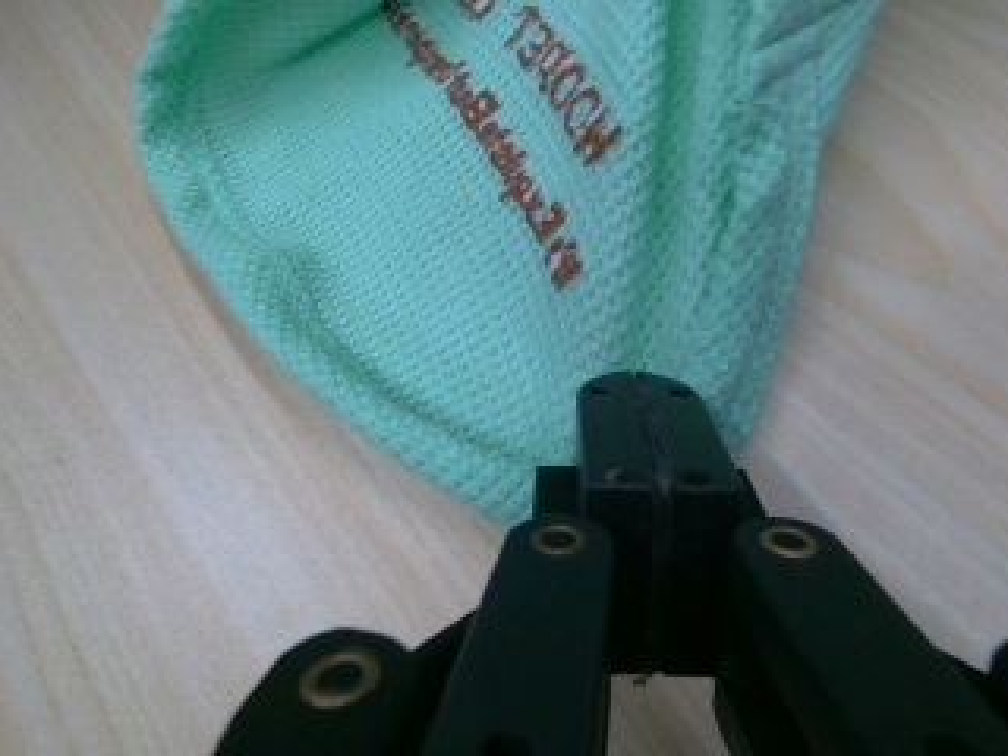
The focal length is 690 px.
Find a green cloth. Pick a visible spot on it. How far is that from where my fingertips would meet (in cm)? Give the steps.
Where the fingertips would meet: at (616, 417), depth ≈ 11.2 cm
Green cloth: at (483, 184), depth ≈ 12.4 cm
Forward = object depth − fingertip depth = 12.4 − 11.2 = 1.2 cm
Right of the fingertips ≈ -2.3 cm
Down from the fingertips ≈ -4.1 cm
Distance = √(forward² + right² + down²) = √(1.2² + (-2.3)² + (-4.1)²) = 4.9 cm
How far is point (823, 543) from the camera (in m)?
0.068
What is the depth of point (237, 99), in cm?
14.8
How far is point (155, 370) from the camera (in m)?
0.131
